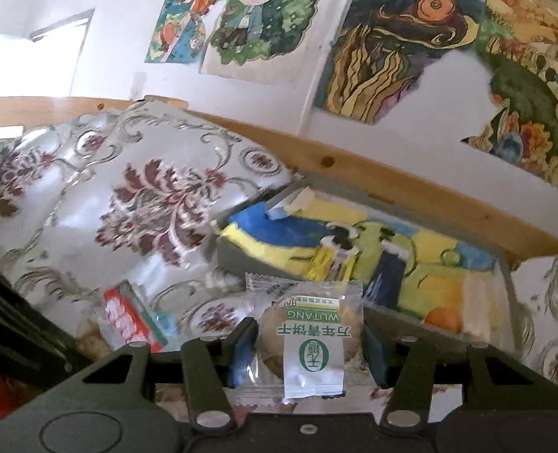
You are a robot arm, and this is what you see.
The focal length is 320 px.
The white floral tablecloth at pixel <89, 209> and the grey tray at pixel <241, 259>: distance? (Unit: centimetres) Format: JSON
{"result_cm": 19.8}
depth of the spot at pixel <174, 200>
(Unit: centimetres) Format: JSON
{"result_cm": 41.5}
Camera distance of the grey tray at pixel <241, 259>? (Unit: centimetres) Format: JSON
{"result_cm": 35.0}
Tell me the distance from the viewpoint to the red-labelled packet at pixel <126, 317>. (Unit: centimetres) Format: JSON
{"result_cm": 20.6}
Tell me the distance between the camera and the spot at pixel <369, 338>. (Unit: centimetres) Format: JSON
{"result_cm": 11.4}
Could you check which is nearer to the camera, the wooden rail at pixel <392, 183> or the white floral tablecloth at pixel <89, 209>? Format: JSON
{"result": "white floral tablecloth"}
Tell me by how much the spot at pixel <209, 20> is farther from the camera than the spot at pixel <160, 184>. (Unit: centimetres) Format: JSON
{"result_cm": 26.4}
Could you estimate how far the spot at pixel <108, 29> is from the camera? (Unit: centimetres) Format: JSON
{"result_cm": 88.3}
